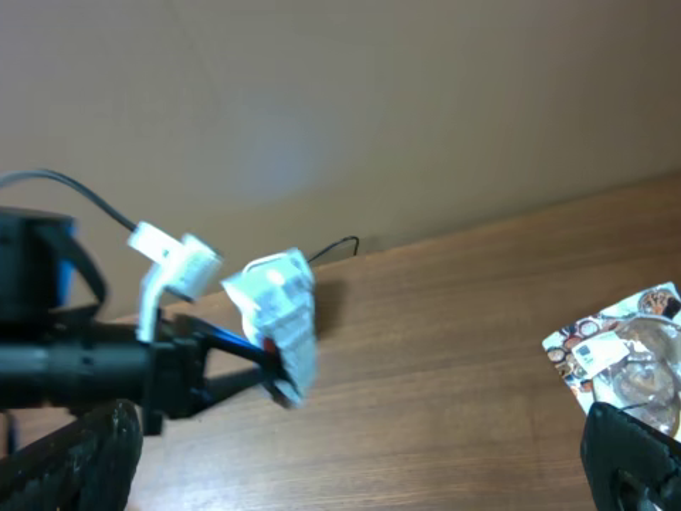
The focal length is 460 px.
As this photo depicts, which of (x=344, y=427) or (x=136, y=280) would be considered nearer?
(x=344, y=427)

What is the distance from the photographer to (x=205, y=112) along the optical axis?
61.7cm

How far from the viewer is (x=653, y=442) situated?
0.071 meters

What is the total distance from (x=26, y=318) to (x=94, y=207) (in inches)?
20.58

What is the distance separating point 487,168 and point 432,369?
11.86 inches

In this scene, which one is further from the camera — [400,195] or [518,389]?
[400,195]

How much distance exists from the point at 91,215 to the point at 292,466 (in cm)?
50.6

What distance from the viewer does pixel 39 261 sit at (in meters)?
0.275

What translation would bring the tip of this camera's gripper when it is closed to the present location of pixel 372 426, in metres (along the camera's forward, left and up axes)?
(0.456, -0.035, -0.171)

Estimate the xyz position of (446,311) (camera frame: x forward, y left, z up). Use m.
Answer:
(0.624, -0.145, -0.076)

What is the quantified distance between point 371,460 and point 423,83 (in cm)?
46.0

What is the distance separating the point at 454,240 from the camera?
0.707 m

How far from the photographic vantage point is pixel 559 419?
1.558 feet

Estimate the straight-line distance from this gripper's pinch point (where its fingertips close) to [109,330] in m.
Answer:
0.261

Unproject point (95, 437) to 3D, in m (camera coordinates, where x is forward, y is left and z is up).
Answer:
(0.082, 0.043, -0.032)

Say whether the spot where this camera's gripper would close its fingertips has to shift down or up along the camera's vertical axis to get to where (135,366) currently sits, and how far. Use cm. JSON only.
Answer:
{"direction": "down", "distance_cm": 3.5}

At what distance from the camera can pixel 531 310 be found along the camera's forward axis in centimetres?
57.4

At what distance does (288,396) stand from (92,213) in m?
0.553

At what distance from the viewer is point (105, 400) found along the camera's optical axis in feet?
0.956

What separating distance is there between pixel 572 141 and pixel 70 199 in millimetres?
752

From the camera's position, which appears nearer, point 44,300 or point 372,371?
point 44,300

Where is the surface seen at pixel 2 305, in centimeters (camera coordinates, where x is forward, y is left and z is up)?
(26.3, 18.8, -2.8)

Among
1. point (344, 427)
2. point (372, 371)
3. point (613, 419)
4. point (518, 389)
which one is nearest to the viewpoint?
point (613, 419)

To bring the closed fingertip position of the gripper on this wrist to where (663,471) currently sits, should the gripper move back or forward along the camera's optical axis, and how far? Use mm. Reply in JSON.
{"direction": "back", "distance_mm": 27}

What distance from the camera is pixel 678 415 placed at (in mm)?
406

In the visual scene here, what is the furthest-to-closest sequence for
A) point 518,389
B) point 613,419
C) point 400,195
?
point 400,195
point 518,389
point 613,419

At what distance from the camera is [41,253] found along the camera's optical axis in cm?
27.7
